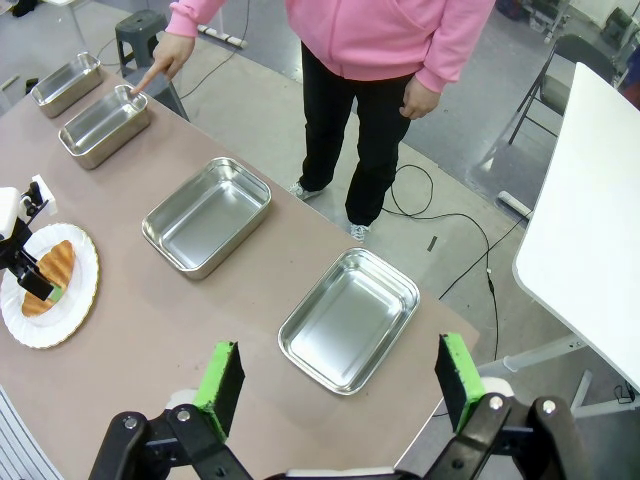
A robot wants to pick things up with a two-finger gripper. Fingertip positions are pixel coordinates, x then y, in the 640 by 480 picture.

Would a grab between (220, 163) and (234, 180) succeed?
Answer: No

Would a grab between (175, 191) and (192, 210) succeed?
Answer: Yes

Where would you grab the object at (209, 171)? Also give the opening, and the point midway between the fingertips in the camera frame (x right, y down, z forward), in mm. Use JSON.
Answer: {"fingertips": [[147, 253], [165, 237]], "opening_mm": 39, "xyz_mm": [-252, -3, 517]}

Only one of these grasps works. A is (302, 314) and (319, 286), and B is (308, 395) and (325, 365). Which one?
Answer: B

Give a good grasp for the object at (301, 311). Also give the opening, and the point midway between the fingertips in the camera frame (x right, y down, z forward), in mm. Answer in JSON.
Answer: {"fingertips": [[315, 270], [340, 291]], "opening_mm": 47, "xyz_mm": [10, 48, 514]}

